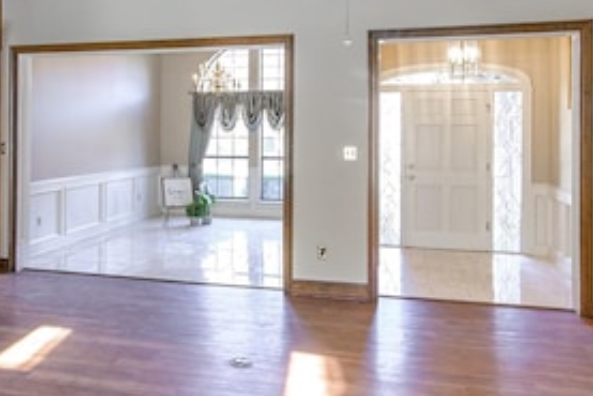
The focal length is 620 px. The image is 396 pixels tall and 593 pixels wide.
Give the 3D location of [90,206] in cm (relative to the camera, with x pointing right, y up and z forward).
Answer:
(-268, -9, 781)

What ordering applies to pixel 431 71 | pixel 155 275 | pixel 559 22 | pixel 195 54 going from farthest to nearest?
pixel 195 54
pixel 431 71
pixel 155 275
pixel 559 22

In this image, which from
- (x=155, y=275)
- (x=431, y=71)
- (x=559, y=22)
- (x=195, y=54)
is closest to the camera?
(x=559, y=22)

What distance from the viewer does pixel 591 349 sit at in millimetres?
4370

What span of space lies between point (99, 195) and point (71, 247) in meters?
1.02

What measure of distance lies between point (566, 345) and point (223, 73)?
22.4 ft

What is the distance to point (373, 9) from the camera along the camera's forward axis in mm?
5100

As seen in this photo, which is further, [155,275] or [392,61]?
[392,61]

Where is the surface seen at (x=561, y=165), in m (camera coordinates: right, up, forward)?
(2.75, 0.39, 6.88)

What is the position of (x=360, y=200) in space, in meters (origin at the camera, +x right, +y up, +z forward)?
(0.51, 0.01, 5.30)

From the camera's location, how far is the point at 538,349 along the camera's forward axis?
14.2 feet

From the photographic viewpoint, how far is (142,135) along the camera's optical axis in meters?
9.54

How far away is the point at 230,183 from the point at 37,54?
16.7 ft

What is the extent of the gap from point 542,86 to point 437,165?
1.46 meters

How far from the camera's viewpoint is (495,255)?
7407 mm

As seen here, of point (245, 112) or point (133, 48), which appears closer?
point (133, 48)

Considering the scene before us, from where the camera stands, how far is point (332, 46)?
5.19 metres

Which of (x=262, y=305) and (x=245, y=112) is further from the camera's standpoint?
(x=245, y=112)

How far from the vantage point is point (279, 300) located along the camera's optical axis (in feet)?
17.3

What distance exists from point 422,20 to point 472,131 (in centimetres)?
280

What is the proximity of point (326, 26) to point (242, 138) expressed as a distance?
17.8 feet

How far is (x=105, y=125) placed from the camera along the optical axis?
8268mm

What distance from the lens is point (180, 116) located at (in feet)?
34.0
